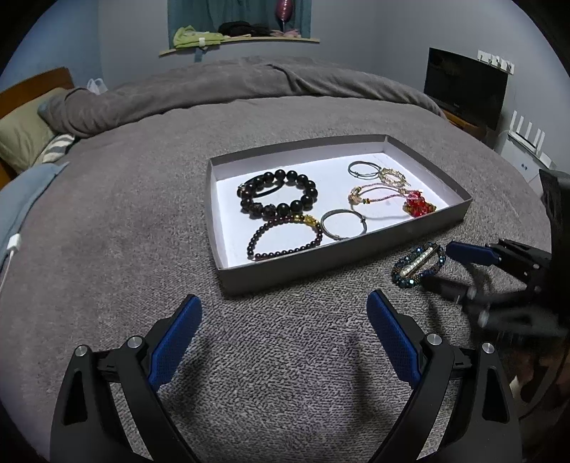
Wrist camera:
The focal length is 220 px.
distance camera to pixel (x=328, y=394) - 11.1cm
straight-line distance pixel (x=221, y=98) to pixel (x=454, y=315) - 81.0cm
greater camera distance (pixel (x=237, y=295), pixel (x=304, y=218)) - pixel (x=304, y=218)
shallower of pixel (x=454, y=315) and pixel (x=225, y=386) - pixel (x=225, y=386)
which nearer pixel (x=221, y=98) vs pixel (x=289, y=315) - pixel (x=289, y=315)
pixel (x=304, y=218) ↔ pixel (x=328, y=394) distance - 15.9cm
